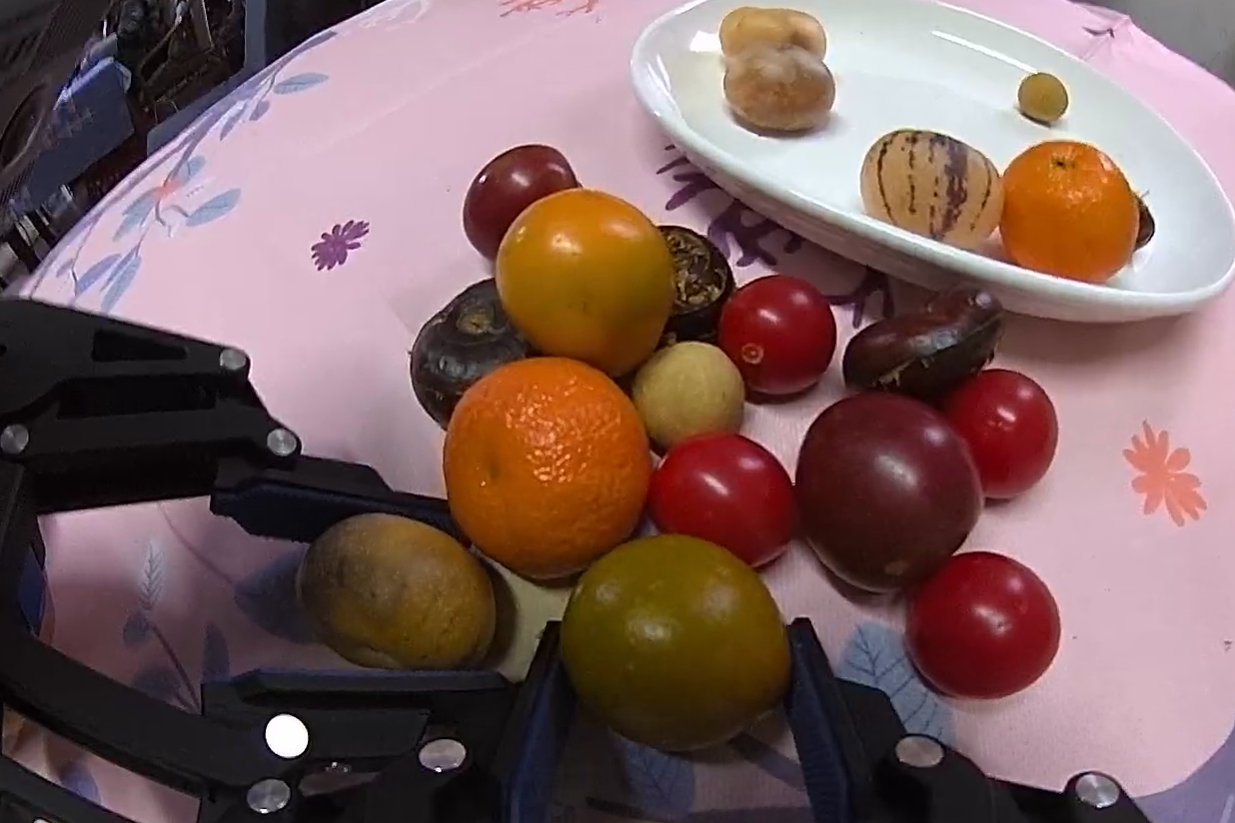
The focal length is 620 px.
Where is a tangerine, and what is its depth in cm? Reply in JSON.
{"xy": [549, 454], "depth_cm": 10.9}
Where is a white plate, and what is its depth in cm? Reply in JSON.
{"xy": [909, 62], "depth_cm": 24.5}
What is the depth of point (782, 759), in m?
0.115
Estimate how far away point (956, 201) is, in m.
0.138
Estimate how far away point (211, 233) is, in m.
0.213
